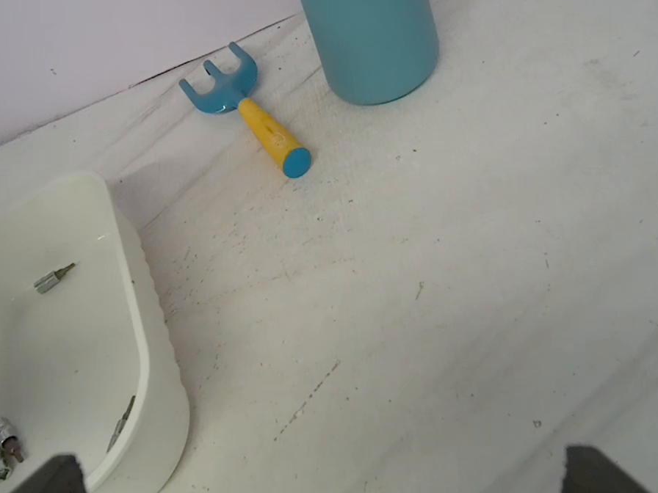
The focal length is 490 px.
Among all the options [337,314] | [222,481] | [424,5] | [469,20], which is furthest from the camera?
[469,20]

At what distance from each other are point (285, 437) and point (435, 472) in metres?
0.083

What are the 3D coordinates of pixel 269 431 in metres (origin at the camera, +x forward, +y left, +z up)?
(0.292, 0.035, -0.096)

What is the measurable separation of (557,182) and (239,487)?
0.253 metres

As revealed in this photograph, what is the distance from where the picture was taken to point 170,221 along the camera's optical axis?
41.4 cm

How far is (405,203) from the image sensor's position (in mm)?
344

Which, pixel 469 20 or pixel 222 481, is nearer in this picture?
pixel 222 481

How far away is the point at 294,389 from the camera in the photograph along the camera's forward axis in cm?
29.9

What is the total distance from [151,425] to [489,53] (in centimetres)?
34.8

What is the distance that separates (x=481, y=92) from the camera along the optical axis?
0.376m

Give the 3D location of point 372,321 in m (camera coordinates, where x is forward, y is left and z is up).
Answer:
(0.306, -0.026, -0.041)

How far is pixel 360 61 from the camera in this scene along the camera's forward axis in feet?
1.222

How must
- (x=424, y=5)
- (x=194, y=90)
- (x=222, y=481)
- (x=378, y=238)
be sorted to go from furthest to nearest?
(x=194, y=90)
(x=424, y=5)
(x=378, y=238)
(x=222, y=481)

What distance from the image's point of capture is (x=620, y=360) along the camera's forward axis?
9.89 inches

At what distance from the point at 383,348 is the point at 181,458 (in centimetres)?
13.1

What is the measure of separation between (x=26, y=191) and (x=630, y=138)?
1.826 ft

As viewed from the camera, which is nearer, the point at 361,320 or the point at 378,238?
the point at 361,320

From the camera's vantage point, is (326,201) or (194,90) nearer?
(326,201)

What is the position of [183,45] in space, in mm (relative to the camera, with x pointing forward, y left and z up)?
(533, 164, 211)

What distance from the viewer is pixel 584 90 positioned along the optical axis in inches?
13.56

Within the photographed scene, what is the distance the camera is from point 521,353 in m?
0.268

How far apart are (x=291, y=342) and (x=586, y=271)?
17.6 centimetres

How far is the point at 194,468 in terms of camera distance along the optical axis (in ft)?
0.965
